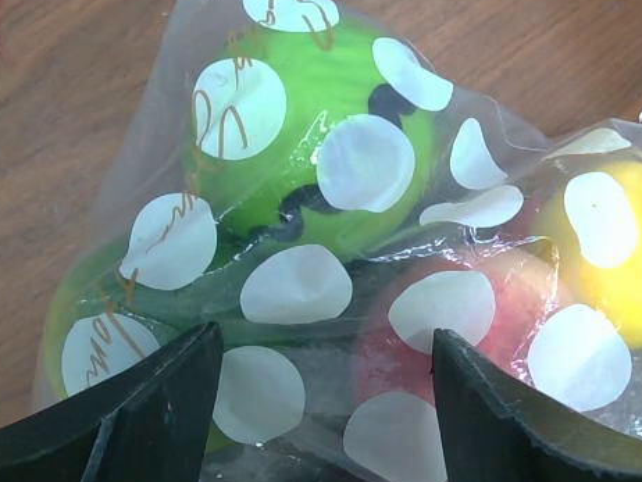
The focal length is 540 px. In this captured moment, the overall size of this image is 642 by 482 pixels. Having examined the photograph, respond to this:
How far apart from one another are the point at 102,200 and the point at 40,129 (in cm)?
3.4

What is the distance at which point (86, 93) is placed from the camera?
21.3 cm

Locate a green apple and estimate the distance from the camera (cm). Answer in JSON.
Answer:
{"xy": [305, 135], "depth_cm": 14.9}

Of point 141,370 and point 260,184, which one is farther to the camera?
point 260,184

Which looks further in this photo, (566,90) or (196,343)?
(566,90)

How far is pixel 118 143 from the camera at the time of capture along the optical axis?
216 millimetres

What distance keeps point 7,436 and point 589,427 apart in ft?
0.285

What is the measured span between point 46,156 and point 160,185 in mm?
44

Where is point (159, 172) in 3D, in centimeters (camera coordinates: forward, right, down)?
(21.5, -6.3, -2.6)

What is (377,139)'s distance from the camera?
0.150m

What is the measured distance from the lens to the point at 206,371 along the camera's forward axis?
136 millimetres

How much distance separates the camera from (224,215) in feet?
0.492

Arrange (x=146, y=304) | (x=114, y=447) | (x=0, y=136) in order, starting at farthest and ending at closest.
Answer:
(x=0, y=136) → (x=146, y=304) → (x=114, y=447)

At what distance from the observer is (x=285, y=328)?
0.149 meters

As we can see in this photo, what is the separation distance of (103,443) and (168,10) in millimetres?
183

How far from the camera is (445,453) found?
12.5 centimetres

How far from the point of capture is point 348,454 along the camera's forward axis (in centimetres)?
15.1

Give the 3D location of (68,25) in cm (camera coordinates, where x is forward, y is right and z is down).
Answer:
(21.1, -9.5, -8.1)
